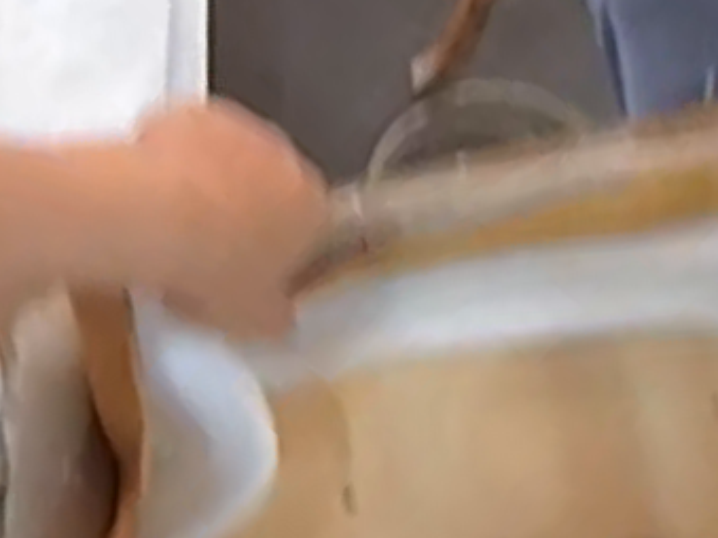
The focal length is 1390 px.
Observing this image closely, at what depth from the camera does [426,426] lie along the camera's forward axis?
0.669 metres

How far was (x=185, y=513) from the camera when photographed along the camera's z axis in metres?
0.578

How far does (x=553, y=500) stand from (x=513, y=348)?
0.243ft

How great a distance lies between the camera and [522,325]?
67.9cm

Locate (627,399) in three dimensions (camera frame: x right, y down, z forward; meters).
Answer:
(0.132, 0.063, 0.684)

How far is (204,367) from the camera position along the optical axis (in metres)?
0.585

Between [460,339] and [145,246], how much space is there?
0.210 meters

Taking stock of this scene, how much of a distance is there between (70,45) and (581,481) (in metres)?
1.238

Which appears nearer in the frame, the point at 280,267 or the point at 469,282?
the point at 280,267

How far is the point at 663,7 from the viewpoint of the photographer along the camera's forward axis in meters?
1.280

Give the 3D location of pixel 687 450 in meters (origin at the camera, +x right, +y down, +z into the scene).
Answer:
(0.161, 0.088, 0.687)

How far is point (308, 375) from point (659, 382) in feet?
0.572

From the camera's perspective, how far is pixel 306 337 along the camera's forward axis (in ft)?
2.190

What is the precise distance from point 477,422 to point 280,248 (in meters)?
0.148

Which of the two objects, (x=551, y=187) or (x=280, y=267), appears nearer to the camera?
(x=280, y=267)

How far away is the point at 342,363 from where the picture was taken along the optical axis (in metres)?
0.669

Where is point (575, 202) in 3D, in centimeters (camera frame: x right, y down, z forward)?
(11.2, -3.5, 71.7)

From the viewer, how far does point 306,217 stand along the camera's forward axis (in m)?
0.596

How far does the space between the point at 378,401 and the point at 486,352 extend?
58 mm

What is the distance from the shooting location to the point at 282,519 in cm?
65.6
